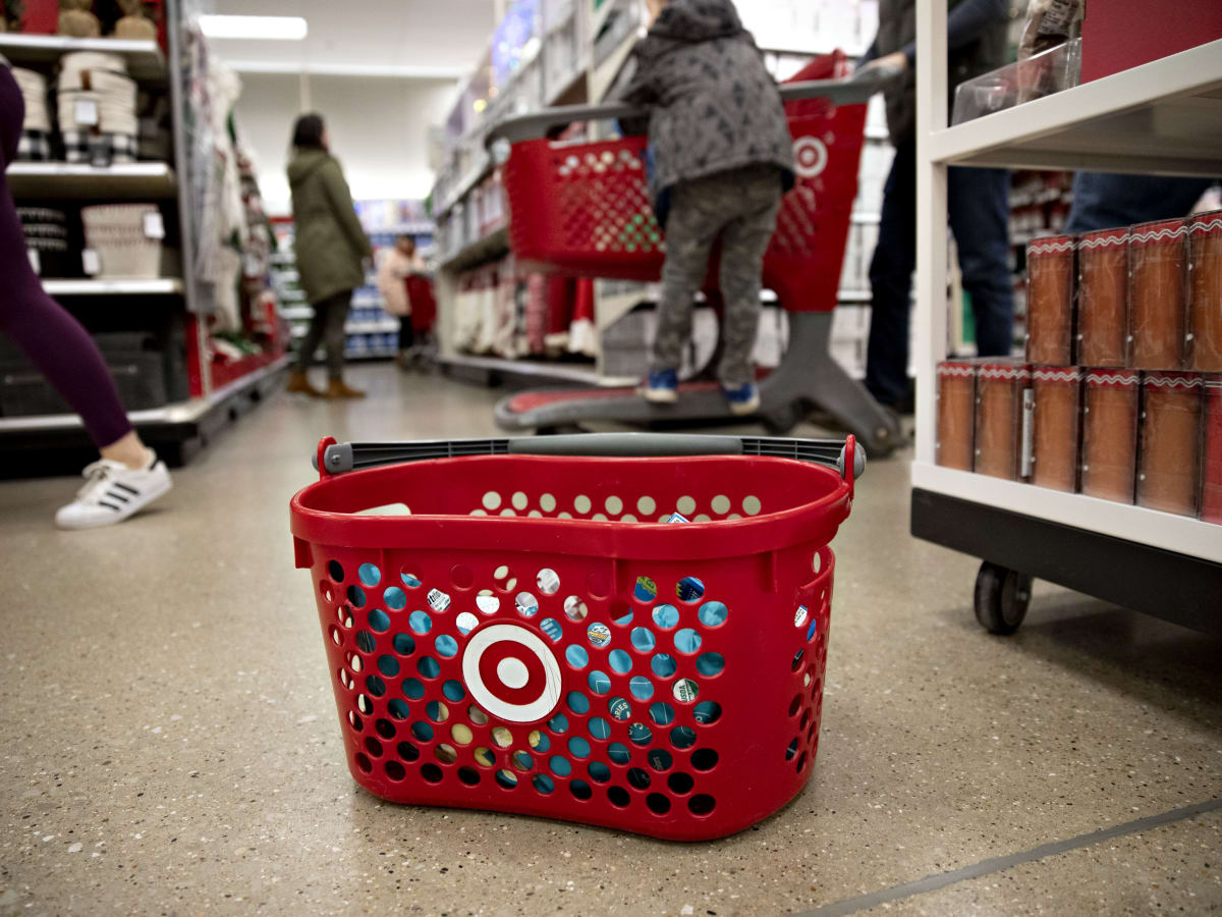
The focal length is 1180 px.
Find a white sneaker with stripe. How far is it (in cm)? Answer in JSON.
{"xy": [114, 493], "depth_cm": 220.6}
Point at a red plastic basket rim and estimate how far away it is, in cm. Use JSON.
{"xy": [578, 530], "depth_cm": 92.4}
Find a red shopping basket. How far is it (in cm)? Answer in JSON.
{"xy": [580, 619], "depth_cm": 95.1}
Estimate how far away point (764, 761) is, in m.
0.972
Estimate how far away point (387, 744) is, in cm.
102.5
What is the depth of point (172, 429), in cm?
288.6
